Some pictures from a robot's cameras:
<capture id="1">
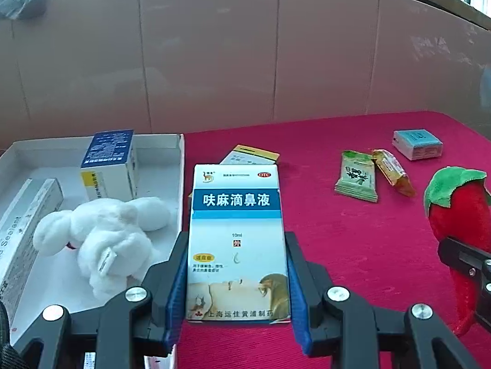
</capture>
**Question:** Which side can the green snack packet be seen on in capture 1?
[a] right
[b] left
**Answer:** [a]

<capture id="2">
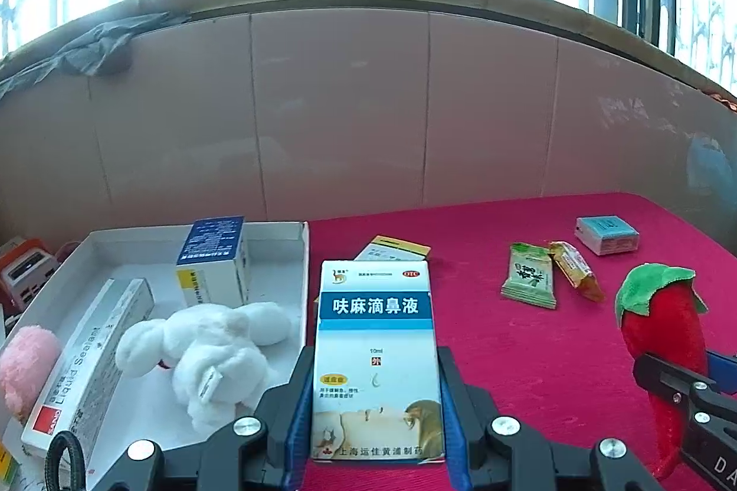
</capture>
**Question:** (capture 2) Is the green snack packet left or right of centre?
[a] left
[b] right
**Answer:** [b]

